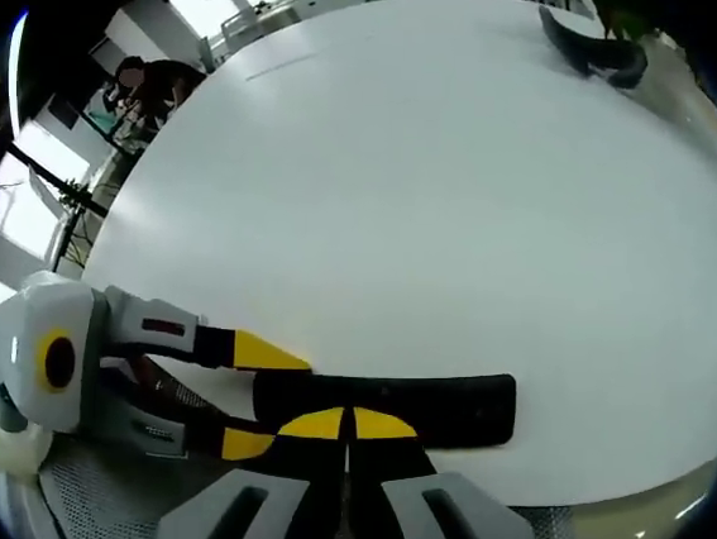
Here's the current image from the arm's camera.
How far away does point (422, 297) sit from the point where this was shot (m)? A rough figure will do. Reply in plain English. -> It's 0.16 meters away.
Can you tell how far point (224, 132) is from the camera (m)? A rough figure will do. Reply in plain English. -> The camera is 0.36 meters from point (224, 132).
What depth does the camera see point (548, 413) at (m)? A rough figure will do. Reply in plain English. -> It's about 0.10 meters away.
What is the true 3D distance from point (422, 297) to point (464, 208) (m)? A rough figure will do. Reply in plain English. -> Close to 0.07 meters.
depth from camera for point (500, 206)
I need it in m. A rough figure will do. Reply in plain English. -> It's roughly 0.16 meters from the lens.
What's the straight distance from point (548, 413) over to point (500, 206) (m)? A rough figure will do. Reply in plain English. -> Somewhere around 0.13 meters.
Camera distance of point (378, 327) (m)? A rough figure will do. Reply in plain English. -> About 0.16 meters from the camera.
